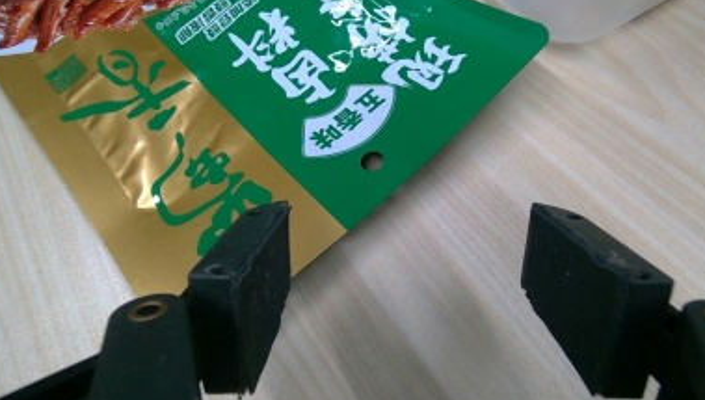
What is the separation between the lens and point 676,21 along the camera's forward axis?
170 millimetres

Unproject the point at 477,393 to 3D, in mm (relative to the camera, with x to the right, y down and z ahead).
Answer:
(36, 56, 114)

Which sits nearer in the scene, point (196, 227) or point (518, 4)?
point (196, 227)

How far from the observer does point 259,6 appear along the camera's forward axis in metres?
0.165

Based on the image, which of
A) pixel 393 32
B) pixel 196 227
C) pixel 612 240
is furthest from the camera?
pixel 393 32

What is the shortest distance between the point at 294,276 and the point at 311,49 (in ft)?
0.284

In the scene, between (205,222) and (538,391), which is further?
(205,222)

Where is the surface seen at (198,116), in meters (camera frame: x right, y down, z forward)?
(-0.056, -0.030, 0.148)

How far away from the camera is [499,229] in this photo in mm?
134

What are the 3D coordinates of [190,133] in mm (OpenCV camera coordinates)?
(-58, -24, 146)

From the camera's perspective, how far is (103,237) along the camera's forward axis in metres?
0.135

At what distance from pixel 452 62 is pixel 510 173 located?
48 mm

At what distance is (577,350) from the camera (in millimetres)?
75

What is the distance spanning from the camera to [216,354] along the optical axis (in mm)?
69

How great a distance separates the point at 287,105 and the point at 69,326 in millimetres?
100

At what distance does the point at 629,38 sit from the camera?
167 millimetres

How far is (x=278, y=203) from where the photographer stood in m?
0.096

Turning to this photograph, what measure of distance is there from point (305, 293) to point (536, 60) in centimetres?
13.1

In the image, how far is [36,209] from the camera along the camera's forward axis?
0.145m

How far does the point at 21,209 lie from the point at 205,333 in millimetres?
122

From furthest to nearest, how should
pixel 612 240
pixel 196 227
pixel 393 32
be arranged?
pixel 393 32
pixel 196 227
pixel 612 240

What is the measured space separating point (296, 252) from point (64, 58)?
12.3 cm

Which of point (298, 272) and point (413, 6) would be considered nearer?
point (298, 272)
